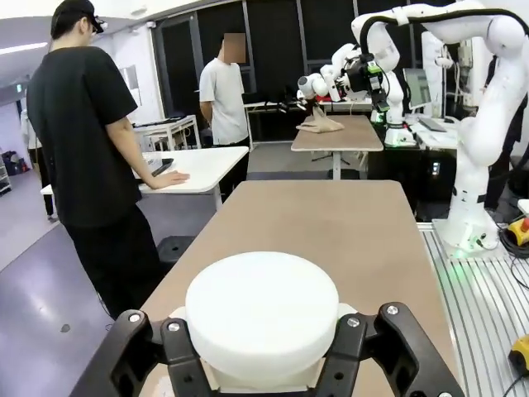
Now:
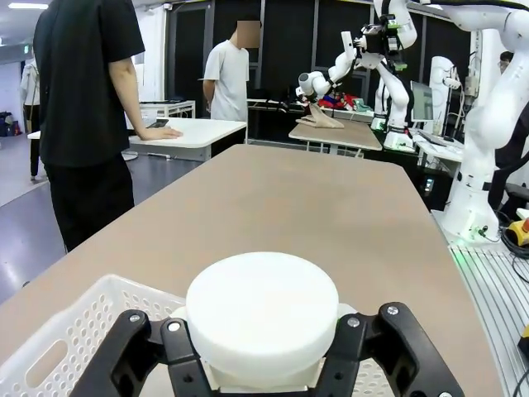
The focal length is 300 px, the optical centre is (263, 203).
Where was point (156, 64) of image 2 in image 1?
[150, 83]
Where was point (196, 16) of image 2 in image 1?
[181, 31]
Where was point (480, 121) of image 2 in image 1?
[469, 142]
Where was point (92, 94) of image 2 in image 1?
[97, 160]
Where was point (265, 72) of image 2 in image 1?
[259, 72]
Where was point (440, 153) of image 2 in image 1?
[440, 143]
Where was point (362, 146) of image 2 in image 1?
[363, 149]
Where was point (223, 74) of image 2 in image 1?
[218, 94]
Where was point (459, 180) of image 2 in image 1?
[454, 195]
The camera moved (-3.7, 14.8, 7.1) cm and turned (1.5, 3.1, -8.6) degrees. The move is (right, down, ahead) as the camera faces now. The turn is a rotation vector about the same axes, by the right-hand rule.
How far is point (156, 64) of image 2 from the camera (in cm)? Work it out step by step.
In image 1: (150, 83)
Lens distortion: too large to triangulate
Depth by eye ≈ 498.1 cm
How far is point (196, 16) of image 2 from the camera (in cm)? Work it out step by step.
In image 1: (181, 31)
Lens distortion: too large to triangulate
Depth by eye ≈ 461.8 cm
